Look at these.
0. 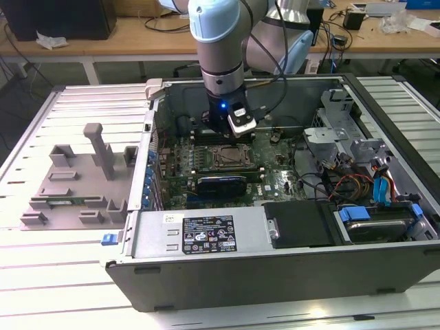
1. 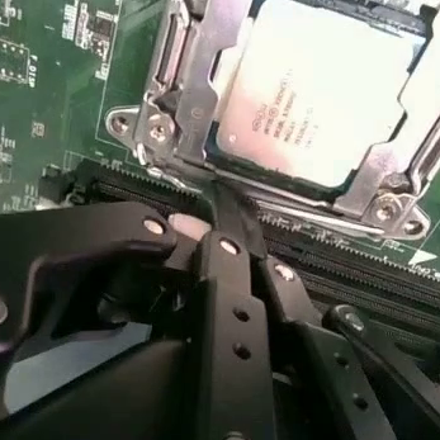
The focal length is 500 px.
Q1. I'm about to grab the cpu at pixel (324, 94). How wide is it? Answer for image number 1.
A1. 0.044 metres

